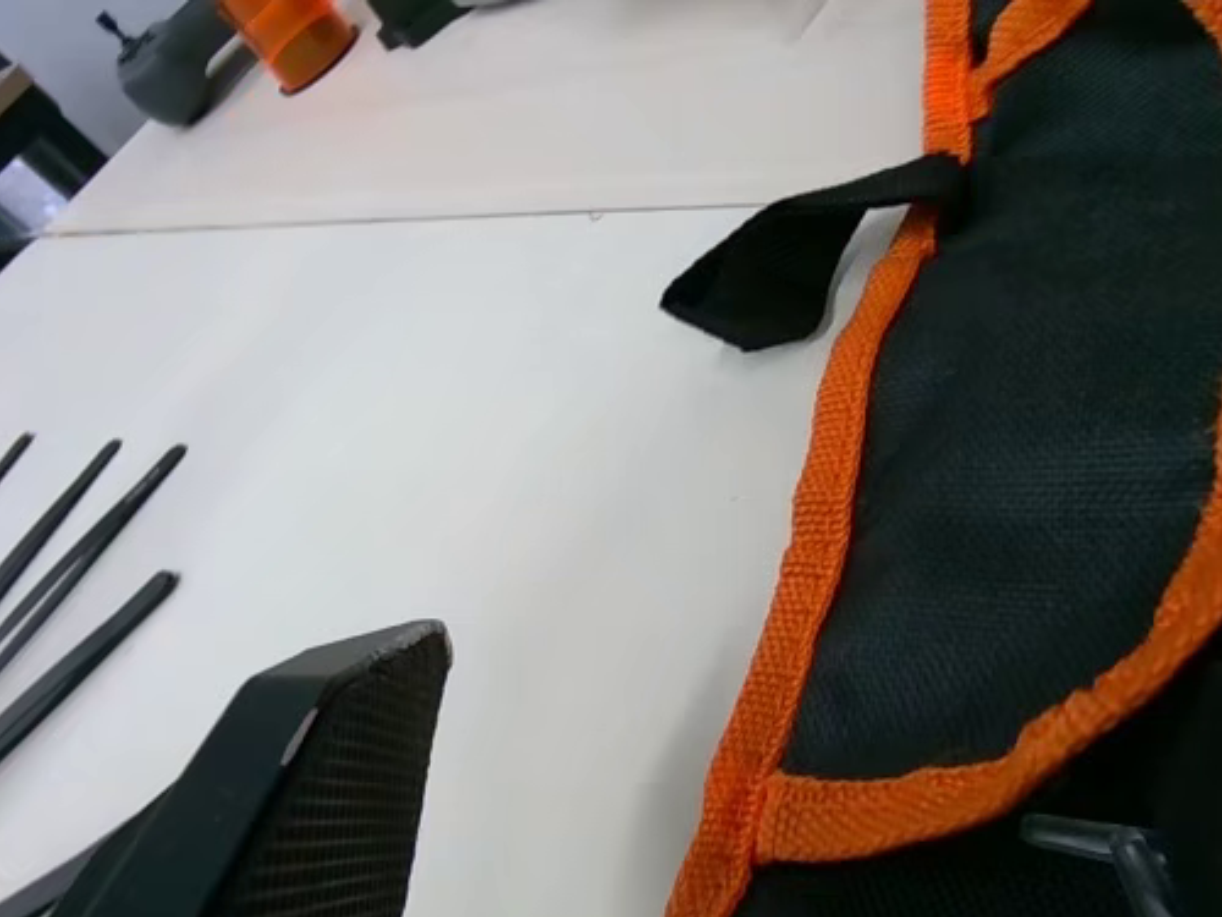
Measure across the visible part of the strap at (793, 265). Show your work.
Physical size ≈ 5.1 cm
Edge pixels: (707, 334), (941, 149)
Size in the image = √((941 − 707)² + (334 − 149)²) = 298 px
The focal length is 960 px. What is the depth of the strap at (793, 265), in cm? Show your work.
Distance = focal length × physical size ÷ size in the image = 960 × 5.1 ÷ 298 = 16.4 cm
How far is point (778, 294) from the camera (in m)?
0.174
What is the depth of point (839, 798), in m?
0.107
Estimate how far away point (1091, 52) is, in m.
0.149
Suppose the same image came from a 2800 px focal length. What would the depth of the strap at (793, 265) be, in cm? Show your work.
Distance = focal length × physical size ÷ size in the image = 2800 × 5.1 ÷ 298 = 47.9 cm
